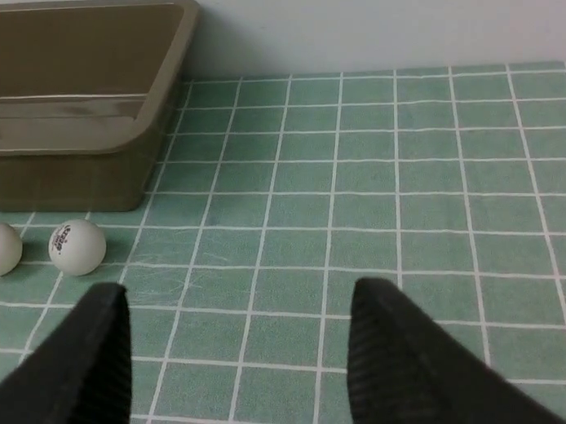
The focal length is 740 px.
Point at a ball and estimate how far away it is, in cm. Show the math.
Position in the image: (78, 239)
Opposite edges: (48, 247), (105, 247)
Span in pixels = 105 - 48 = 57 px
True span ≈ 4.0 cm
Distance = focal length * true span / span in pixels = 740 * 4.0 / 57 = 51.9 cm
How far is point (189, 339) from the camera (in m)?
0.480
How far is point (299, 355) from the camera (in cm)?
45.7
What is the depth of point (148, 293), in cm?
51.9
